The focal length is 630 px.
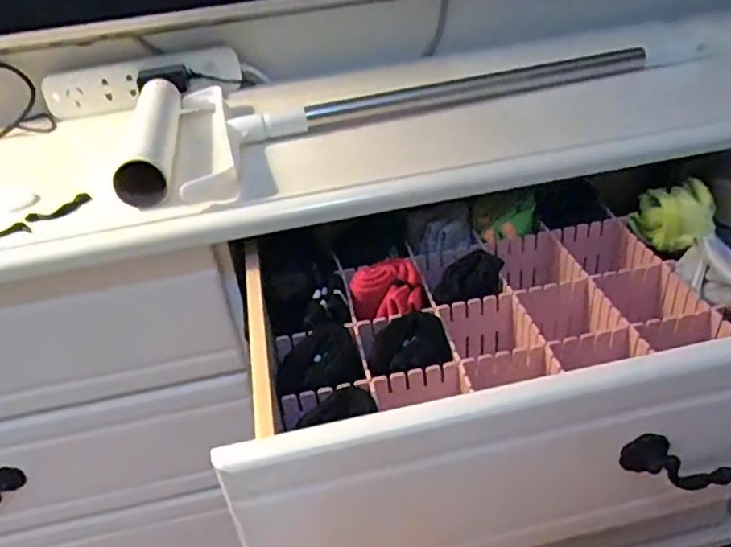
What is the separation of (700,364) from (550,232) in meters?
0.23

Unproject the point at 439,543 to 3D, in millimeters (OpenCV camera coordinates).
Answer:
(45, 166, 387)

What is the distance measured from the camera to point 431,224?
1.780 feet

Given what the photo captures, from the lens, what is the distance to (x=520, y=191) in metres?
0.53

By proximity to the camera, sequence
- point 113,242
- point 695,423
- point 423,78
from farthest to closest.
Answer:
point 423,78 → point 113,242 → point 695,423

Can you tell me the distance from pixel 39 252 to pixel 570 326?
0.42 m

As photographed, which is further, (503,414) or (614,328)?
(614,328)

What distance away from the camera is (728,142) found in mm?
537

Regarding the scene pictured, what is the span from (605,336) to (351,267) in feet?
0.69

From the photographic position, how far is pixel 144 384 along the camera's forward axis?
0.57 m

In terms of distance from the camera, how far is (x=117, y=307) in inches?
20.60

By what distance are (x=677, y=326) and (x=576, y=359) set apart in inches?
3.16

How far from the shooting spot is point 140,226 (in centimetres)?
49.0

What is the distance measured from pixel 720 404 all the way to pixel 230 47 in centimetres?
61.7

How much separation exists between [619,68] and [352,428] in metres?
0.51

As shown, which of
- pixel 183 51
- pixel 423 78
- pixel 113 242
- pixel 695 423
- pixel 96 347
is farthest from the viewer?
pixel 423 78

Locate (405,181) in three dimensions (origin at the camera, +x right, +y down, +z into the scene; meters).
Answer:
(0.032, -0.075, 0.510)

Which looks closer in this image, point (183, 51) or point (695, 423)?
point (695, 423)

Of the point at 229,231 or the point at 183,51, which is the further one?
the point at 183,51

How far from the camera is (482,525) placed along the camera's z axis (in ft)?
1.27

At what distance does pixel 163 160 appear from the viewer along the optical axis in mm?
514

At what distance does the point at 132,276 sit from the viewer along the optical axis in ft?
1.67

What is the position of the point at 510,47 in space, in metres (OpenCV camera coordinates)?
(0.216, -0.338, 0.939)
